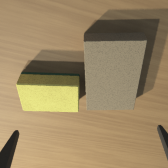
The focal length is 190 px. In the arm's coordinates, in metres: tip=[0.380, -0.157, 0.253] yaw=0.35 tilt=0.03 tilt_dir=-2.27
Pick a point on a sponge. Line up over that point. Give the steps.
Sponge: pixel (49, 91)
Where the gripper would land: (88, 9)
Offset right in the image: about -0.075 m
Offset up in the image: about -0.133 m
Image right, in the arm's axes = (cos(yaw), sin(yaw)) = (cos(0.35), sin(0.35)) = (0.939, 0.343)
Image up, in the arm's axes = (-sin(yaw), cos(yaw)) = (-0.343, 0.939)
Move = offset right * image right + offset up * image up = -0.075 * (0.939, 0.343) + (-0.133) * (-0.343, 0.939) = (-0.025, -0.151) m
Goal = tip + move = (0.380, -0.157) + (-0.025, -0.151) = (0.355, -0.308) m
Distance to move = sqrt((-0.025)^2 + (-0.151)^2) = 0.153 m
Lined up already (within 0.02 m)? 0.153 >= 0.02, so no
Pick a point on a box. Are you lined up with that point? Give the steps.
Box: pixel (113, 69)
Where the gripper would land: (88, 9)
Offset right in the image: about 0.039 m
Offset up in the image: about -0.092 m
Image right, in the arm's axes = (cos(yaw), sin(yaw)) = (cos(0.35), sin(0.35)) = (0.939, 0.343)
Image up, in the arm's axes = (-sin(yaw), cos(yaw)) = (-0.343, 0.939)
Move = offset right * image right + offset up * image up = 0.039 * (0.939, 0.343) + (-0.092) * (-0.343, 0.939) = (0.068, -0.073) m
Goal = tip + move = (0.380, -0.157) + (0.068, -0.073) = (0.448, -0.230) m
Distance to move = sqrt(0.068^2 + (-0.073)^2) = 0.100 m
Lined up (within 0.02 m)? 0.100 >= 0.02, so no
